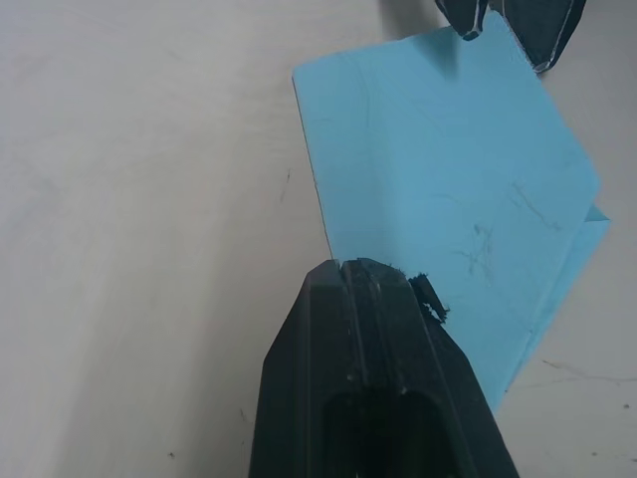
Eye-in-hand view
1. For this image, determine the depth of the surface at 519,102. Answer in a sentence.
The z-distance from the camera to the surface at 519,102 is 11.5 centimeters.
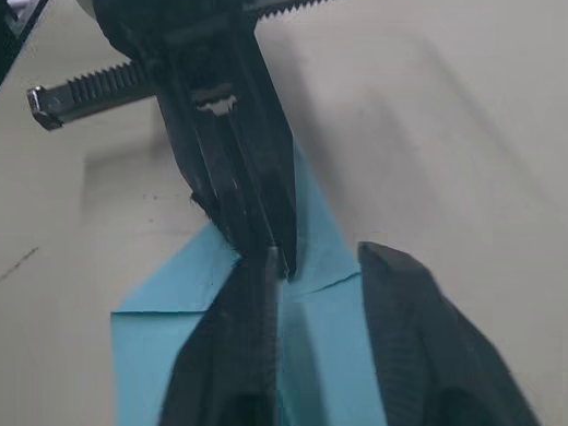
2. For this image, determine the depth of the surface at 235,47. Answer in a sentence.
The z-distance from the camera to the surface at 235,47 is 12.9 centimeters.
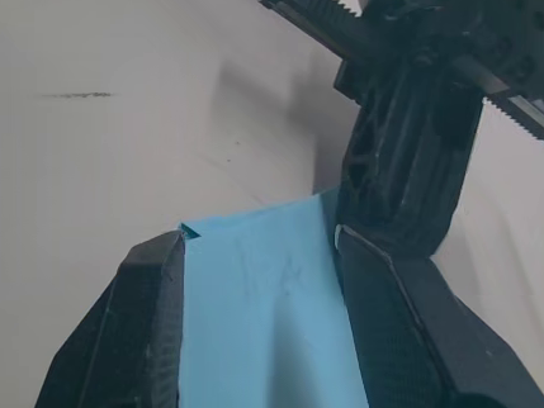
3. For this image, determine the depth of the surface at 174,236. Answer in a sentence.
The z-distance from the camera to the surface at 174,236 is 9.1 centimeters.
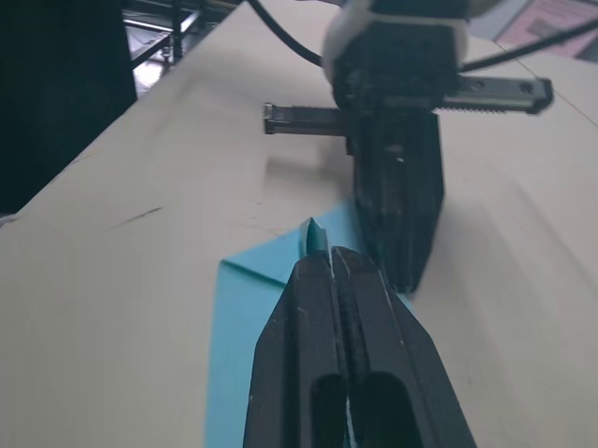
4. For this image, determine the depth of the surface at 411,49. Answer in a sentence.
The z-distance from the camera to the surface at 411,49 is 13.8 centimeters.
